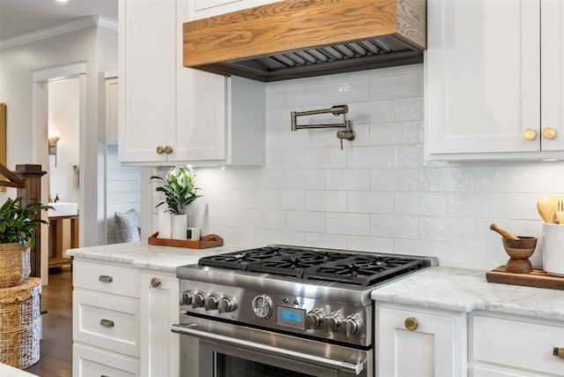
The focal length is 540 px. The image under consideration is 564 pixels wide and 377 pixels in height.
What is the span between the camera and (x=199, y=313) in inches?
92.3

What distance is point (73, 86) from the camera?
8.20 m

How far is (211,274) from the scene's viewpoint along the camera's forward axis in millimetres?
2293

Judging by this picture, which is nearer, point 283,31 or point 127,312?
point 283,31

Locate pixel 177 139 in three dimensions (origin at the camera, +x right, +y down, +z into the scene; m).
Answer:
(-0.56, -0.26, 2.90)

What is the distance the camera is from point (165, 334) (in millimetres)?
2514

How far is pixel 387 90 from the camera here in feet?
8.45

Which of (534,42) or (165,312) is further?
(165,312)

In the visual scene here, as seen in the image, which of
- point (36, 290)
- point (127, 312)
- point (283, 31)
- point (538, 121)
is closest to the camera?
point (538, 121)

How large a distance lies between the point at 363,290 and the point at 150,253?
1353mm

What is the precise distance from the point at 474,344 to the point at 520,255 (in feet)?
1.50

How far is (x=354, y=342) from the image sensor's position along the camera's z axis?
1904 millimetres

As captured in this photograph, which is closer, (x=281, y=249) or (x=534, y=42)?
(x=534, y=42)

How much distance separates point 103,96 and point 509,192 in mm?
4305

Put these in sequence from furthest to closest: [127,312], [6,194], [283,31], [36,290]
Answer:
1. [6,194]
2. [36,290]
3. [127,312]
4. [283,31]

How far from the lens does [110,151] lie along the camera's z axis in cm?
561

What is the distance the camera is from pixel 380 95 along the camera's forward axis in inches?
102

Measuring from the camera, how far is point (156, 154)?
9.82 ft

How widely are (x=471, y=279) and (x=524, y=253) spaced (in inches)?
8.7

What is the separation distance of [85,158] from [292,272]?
159 inches

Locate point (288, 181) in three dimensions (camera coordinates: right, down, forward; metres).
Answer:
(0.04, -0.04, 2.92)

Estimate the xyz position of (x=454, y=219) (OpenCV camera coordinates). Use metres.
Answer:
(0.77, 0.14, 2.42)

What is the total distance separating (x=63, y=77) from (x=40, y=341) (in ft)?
9.87
